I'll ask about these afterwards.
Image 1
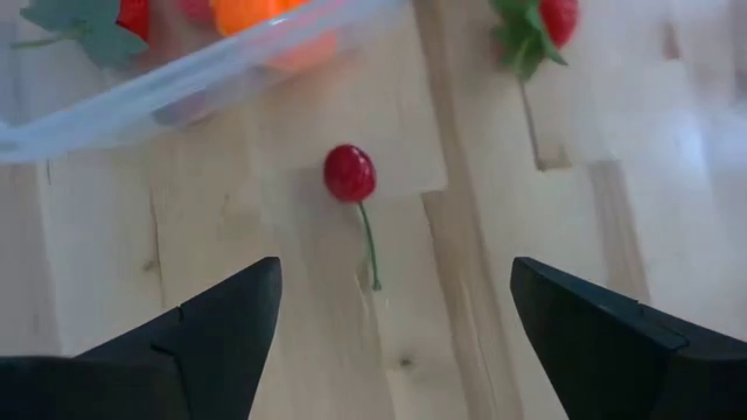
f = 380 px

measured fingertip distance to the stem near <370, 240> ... 6.4 cm
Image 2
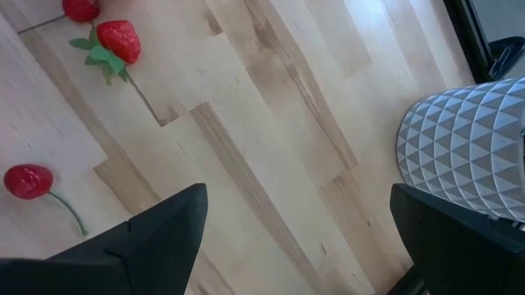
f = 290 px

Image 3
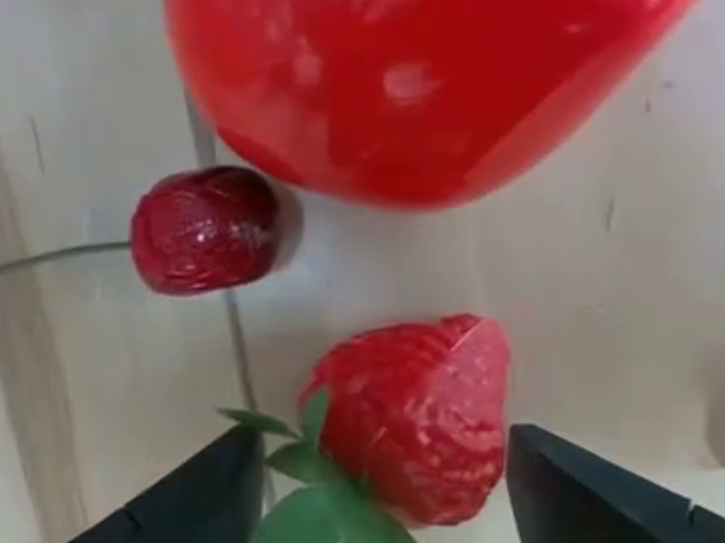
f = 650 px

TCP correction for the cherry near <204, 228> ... Left: 3.0 cm, up: 3.8 cm
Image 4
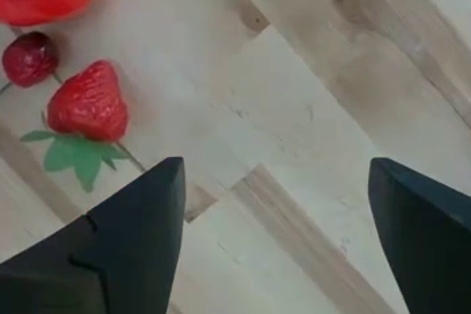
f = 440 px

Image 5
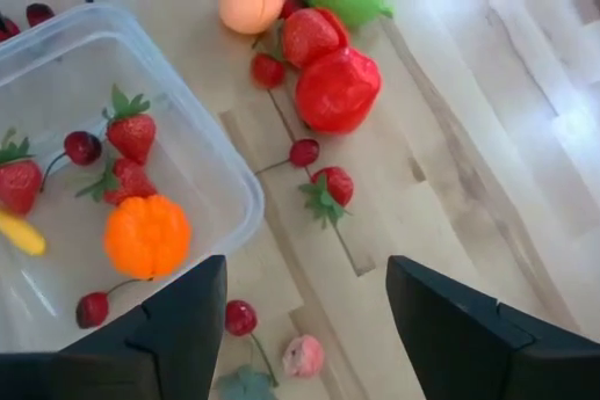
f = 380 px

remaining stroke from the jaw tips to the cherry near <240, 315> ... 10.6 cm
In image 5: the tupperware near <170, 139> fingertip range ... 20.7 cm
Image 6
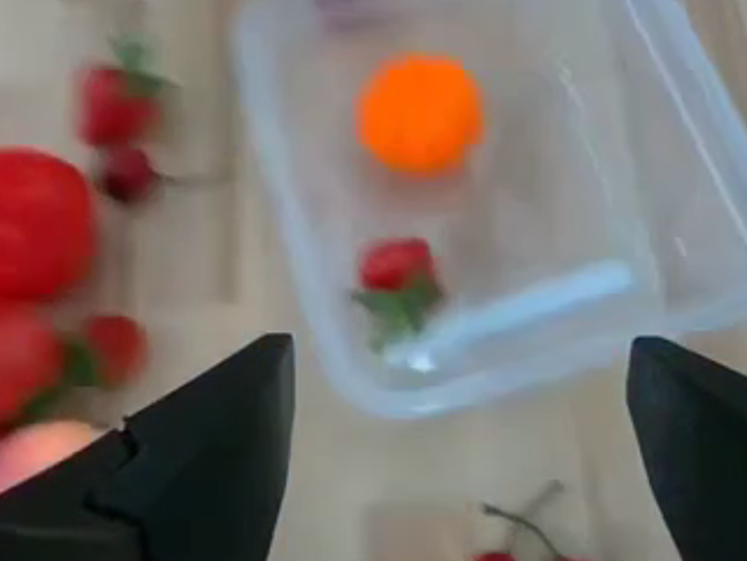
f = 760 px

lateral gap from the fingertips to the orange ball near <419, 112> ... Left: 0.1 cm
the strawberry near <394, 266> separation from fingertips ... 17.4 cm
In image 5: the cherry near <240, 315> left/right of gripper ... Left
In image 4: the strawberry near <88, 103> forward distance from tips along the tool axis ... 6.3 cm
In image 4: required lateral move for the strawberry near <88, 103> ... Left
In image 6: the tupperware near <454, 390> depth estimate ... 23.3 cm
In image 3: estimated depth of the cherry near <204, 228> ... 9.4 cm
